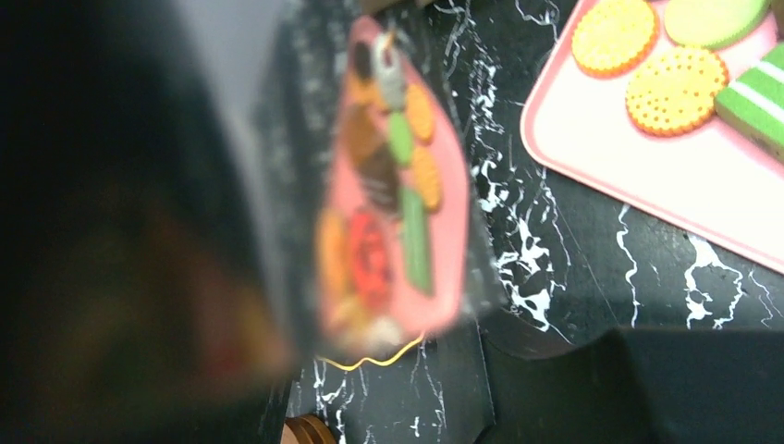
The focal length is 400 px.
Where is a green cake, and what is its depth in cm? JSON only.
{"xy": [750, 102], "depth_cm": 18.6}
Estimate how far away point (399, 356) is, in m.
0.353
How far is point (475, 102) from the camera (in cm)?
32.7
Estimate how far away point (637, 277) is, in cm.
23.5
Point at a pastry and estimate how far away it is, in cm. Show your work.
Pixel: (676, 83)
Opposite edges: (635, 71), (713, 109)
Size in pixels = √((713 − 635)² + (109 − 71)²) = 87 px
Real size ≈ 4.7 cm
Depth = focal length × real size ÷ size in pixels = 400 × 4.7 ÷ 87 = 21.6 cm
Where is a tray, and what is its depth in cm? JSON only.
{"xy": [701, 179], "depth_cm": 21.5}
